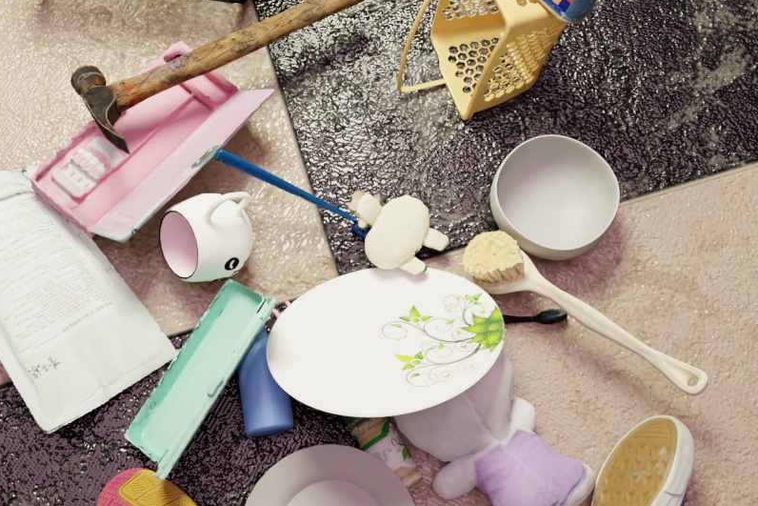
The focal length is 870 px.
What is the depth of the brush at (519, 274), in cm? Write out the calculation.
Edges: (473, 238), (696, 394)
Real span parallel to the image plane: about 27.2 cm
Span in the image = sqrt((696 - 473)^2 + (394 - 238)^2) = 272 px
Depth = focal length * real span / span in the image = 870 * 27.2 / 272 = 87.0 cm
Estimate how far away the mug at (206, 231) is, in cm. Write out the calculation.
Edges: (159, 237), (253, 237)
Real span parallel to the image plane: about 9.6 cm
Span in the image = 253 - 159 = 94 px
Depth = focal length * real span / span in the image = 870 * 9.6 / 94 = 88.9 cm
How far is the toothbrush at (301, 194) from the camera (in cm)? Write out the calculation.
Edges: (216, 150), (366, 231)
Real span parallel to the image plane: about 17.8 cm
Span in the image = sqrt((366 - 216)^2 + (231 - 150)^2) = 170 px
Depth = focal length * real span / span in the image = 870 * 17.8 / 170 = 91.1 cm
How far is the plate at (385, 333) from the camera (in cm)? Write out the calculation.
Edges: (268, 342), (504, 342)
Real span parallel to the image plane: about 22.9 cm
Span in the image = 504 - 268 = 236 px
Depth = focal length * real span / span in the image = 870 * 22.9 / 236 = 84.4 cm
